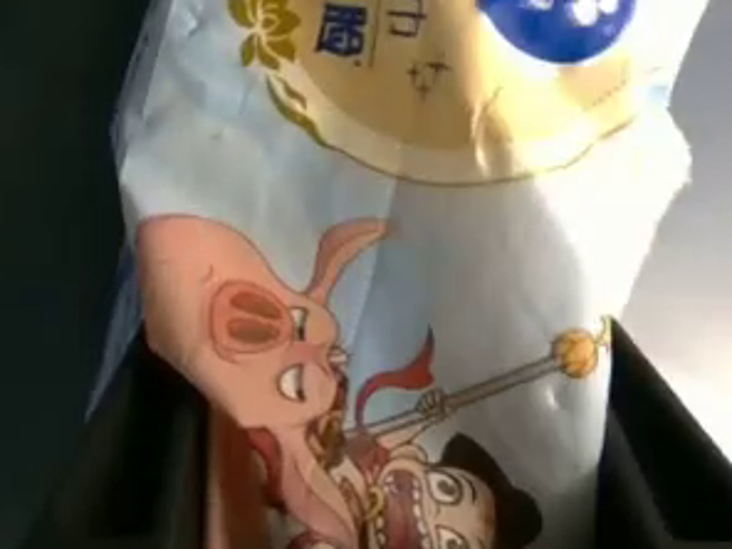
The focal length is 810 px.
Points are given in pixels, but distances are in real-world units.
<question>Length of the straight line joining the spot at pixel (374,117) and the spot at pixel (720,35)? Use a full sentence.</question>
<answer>From the spot at pixel (374,117) to the spot at pixel (720,35) it is 0.138m.</answer>
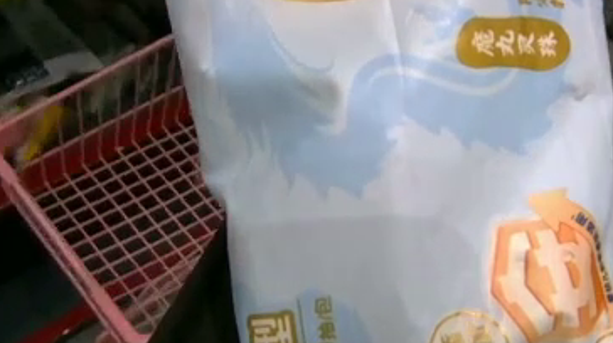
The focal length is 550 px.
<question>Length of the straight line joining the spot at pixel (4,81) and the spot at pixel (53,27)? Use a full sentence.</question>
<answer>From the spot at pixel (4,81) to the spot at pixel (53,27) it is 0.114m.</answer>
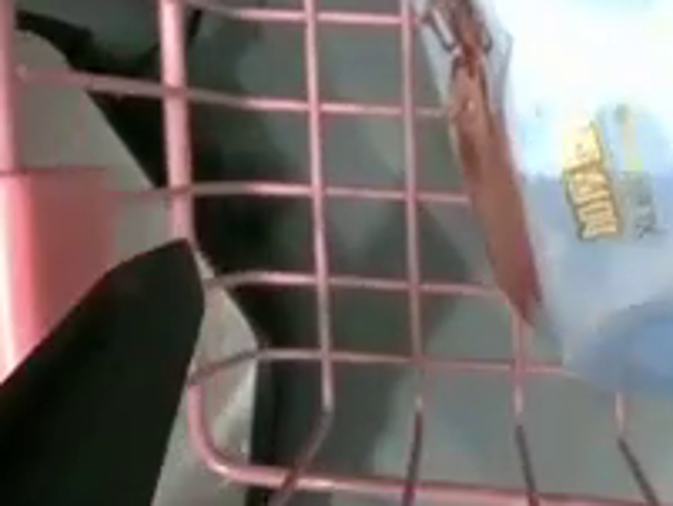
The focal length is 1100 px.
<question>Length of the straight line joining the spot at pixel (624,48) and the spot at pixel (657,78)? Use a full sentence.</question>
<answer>From the spot at pixel (624,48) to the spot at pixel (657,78) it is 0.007m.</answer>
